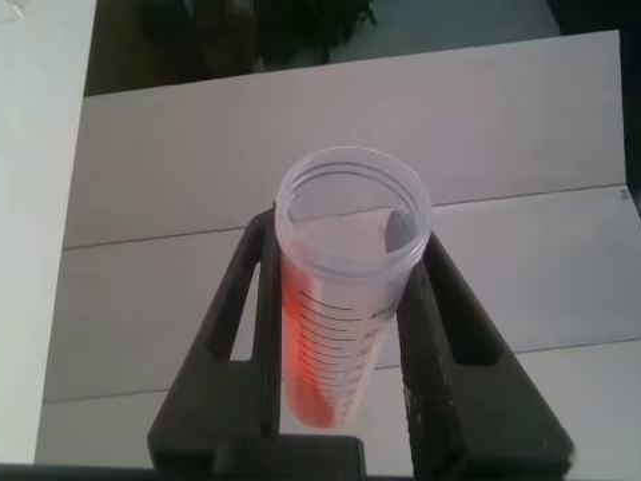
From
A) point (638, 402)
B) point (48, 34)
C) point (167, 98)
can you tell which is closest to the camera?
point (48, 34)

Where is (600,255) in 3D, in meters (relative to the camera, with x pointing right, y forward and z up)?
(0.730, 1.158, -0.040)

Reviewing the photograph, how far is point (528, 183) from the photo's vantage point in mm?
1177

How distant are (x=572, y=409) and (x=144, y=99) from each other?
48.90 inches

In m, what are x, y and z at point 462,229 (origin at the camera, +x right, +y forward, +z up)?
(0.370, 1.150, 0.030)

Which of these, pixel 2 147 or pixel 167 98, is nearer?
pixel 2 147

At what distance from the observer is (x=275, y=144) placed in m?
1.136

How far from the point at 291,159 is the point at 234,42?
2.280 m

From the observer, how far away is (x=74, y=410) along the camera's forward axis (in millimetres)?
958

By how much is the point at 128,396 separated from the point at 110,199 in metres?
0.505

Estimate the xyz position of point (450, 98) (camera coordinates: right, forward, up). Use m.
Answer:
(0.341, 1.157, 0.374)

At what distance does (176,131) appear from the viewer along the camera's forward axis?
1130mm

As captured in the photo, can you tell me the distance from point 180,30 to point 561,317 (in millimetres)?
2874

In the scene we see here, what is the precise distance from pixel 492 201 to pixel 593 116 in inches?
13.76

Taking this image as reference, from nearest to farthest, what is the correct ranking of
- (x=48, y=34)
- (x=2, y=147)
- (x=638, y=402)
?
1. (x=2, y=147)
2. (x=48, y=34)
3. (x=638, y=402)

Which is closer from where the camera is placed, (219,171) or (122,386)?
(122,386)

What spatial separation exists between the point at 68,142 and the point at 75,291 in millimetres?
831

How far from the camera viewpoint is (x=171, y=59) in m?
3.056

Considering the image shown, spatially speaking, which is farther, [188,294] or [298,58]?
[298,58]

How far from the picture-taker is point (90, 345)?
103.9 centimetres

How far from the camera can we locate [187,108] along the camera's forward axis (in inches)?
44.51

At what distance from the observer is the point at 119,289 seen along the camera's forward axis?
1.088 m

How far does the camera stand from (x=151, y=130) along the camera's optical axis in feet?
3.700
